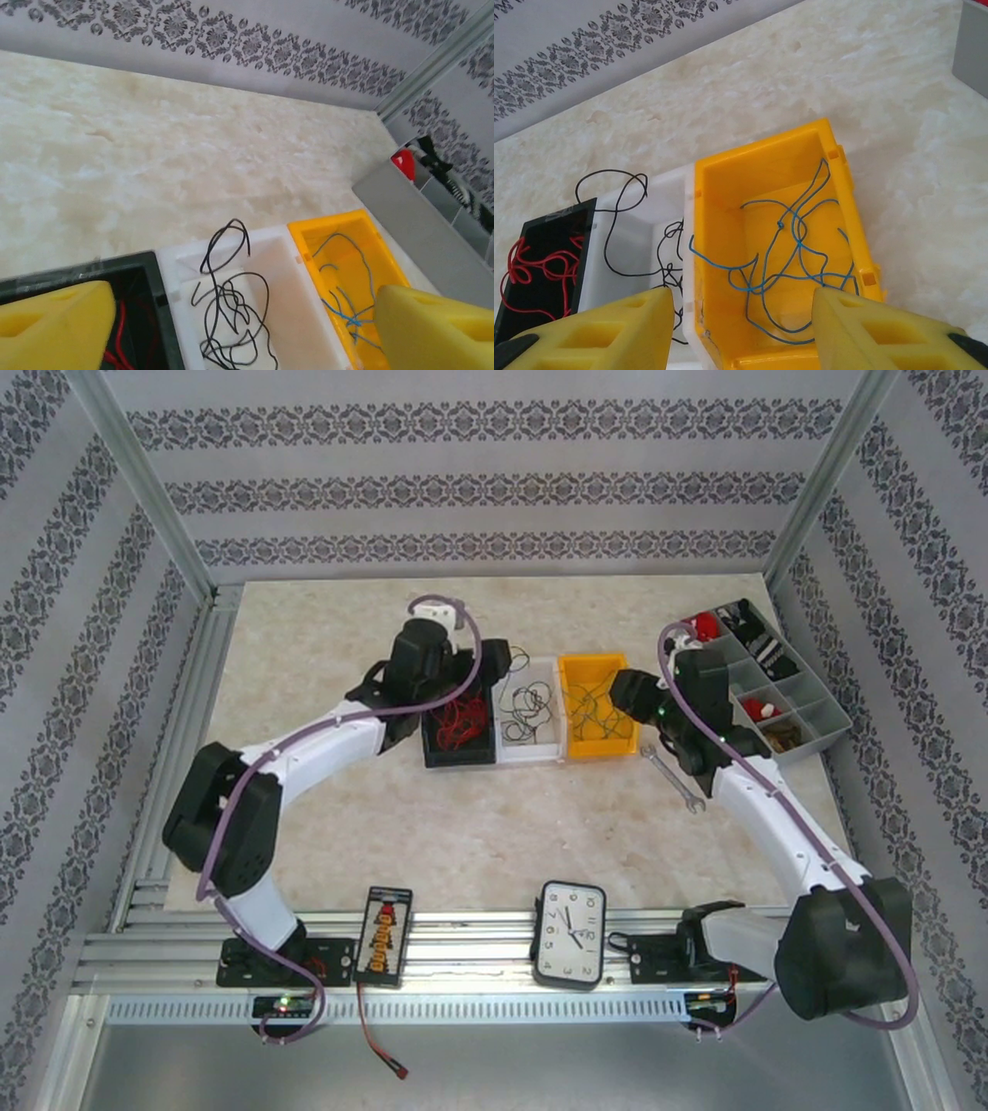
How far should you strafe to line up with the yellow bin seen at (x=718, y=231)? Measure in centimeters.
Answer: left: 1.9 cm
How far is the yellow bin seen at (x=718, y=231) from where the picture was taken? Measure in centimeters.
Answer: 25.9 cm
